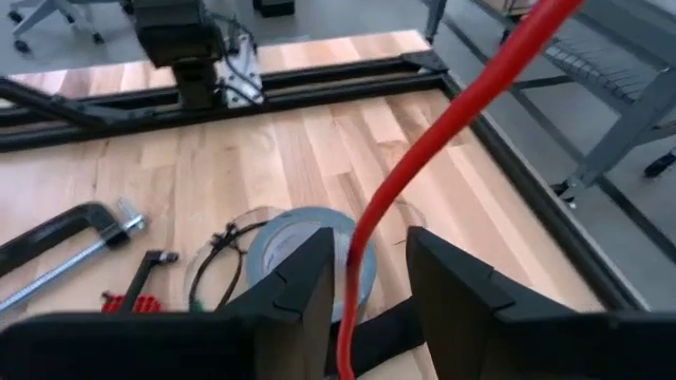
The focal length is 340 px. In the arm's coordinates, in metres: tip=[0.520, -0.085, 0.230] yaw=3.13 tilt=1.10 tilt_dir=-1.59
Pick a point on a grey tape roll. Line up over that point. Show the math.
Grey tape roll: at (292, 227)
Going straight down, the gripper lands: below the image
Offset right in the image ~ -0.048 m
Offset up in the image ~ 0.119 m
Image right, in the arm's axes = (cos(yaw), sin(yaw)) = (cos(3.13), sin(3.13)) = (-1.000, 0.012)
Image up, in the arm's axes = (-sin(yaw), cos(yaw)) = (-0.012, -1.000)
Move = offset right * image right + offset up * image up = -0.048 * (-1.000, 0.012) + 0.119 * (-0.012, -1.000) = (0.047, -0.120) m
Goal = tip + move = (0.520, -0.085) + (0.047, -0.120) = (0.567, -0.205) m
Length of the move = sqrt(0.047**2 + (-0.120)**2) = 0.129 m
Lined up before the move (within 0.02 m)? 0.129 >= 0.02, so no
